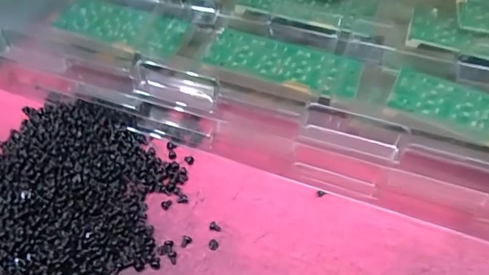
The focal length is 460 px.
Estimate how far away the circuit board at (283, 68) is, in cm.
28.8
